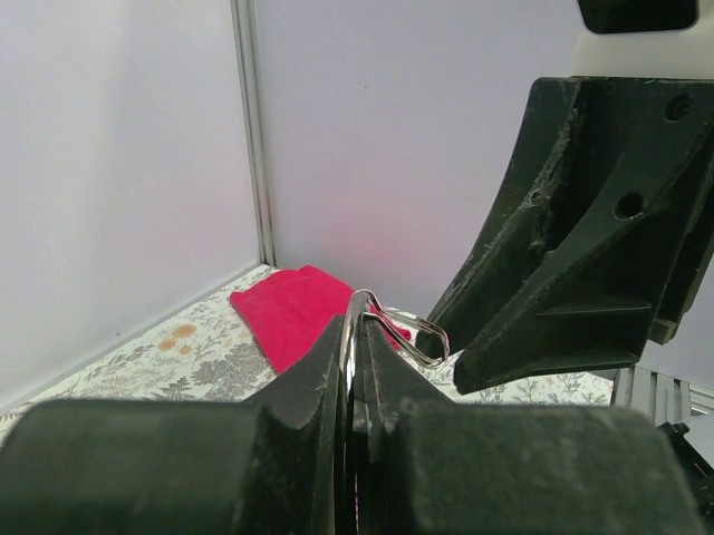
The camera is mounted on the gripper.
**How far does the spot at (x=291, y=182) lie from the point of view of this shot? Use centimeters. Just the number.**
89.1

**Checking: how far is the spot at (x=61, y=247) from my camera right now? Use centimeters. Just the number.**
62.9

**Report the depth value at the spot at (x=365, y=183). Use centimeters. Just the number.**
80.0

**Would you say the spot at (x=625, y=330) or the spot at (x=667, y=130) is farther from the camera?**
spot at (x=625, y=330)

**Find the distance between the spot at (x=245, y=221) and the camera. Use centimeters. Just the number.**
93.1

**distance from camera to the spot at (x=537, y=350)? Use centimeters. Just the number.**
15.4

